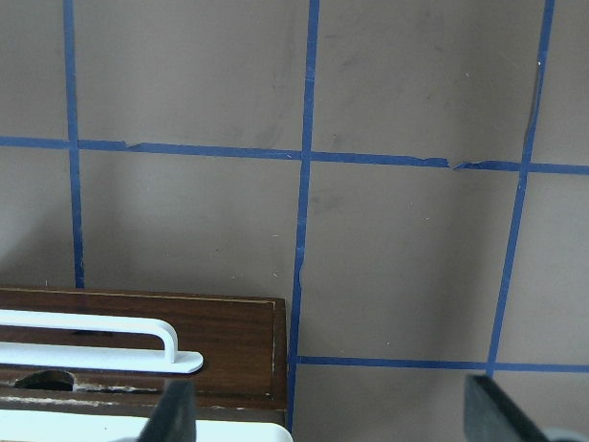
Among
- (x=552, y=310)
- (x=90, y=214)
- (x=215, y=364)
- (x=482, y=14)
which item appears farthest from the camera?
(x=552, y=310)

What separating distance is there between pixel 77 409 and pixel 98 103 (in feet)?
0.989

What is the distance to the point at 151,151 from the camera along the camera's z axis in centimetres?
46.7

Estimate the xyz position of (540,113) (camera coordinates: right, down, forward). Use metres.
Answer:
(0.261, -0.114, 0.465)

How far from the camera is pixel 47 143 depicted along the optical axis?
46.4 centimetres

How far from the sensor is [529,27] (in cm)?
44.7

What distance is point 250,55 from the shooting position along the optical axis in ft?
1.471

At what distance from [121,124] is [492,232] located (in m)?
0.417

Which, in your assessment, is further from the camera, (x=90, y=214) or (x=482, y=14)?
(x=90, y=214)

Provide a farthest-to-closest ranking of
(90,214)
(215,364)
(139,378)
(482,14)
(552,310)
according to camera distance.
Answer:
(552,310)
(90,214)
(482,14)
(215,364)
(139,378)

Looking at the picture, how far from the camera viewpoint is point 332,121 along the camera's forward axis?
1.520 feet

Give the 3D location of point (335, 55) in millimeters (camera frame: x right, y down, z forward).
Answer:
(41, -168, 450)

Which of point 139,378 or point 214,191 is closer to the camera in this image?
point 139,378

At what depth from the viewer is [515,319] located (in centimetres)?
51.4

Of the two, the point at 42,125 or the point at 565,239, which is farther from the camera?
the point at 565,239

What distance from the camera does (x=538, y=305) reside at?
51.2 cm

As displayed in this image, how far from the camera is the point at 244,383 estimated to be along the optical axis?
0.334 meters

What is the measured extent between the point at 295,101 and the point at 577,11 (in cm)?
30.0

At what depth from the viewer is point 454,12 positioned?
443 millimetres

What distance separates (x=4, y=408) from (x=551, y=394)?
1.870 ft

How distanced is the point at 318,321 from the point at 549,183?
0.978 feet

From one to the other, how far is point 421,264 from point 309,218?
138 millimetres

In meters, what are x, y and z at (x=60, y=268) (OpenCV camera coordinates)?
(-0.260, 0.053, 0.493)
